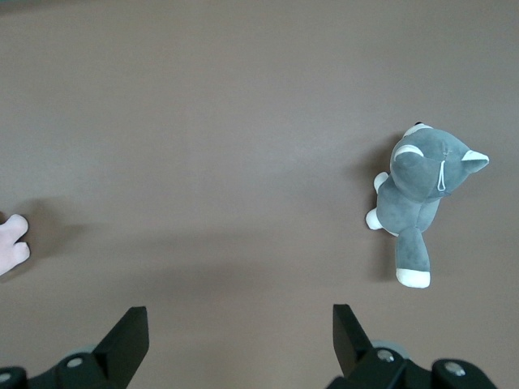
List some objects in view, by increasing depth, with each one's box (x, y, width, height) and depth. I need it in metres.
1. gray plush husky toy: [366, 122, 123, 166], 0.465 m
2. pink plush toy: [0, 215, 30, 61], 0.588 m

